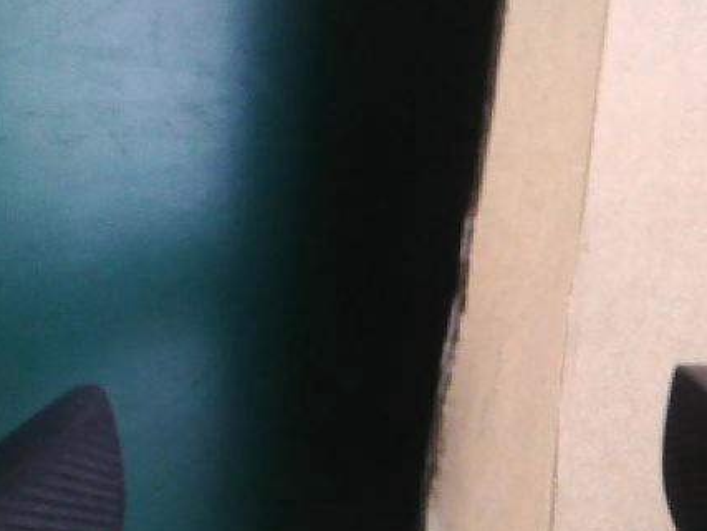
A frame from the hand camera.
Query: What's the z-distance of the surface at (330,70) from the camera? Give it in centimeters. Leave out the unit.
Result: 17.6
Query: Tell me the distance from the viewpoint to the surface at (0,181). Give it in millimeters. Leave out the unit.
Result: 152
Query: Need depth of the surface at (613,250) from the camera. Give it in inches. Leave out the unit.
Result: 8.8
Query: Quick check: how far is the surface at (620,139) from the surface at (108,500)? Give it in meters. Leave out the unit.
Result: 0.159
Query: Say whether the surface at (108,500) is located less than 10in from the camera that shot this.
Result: yes
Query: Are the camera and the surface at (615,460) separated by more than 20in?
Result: no
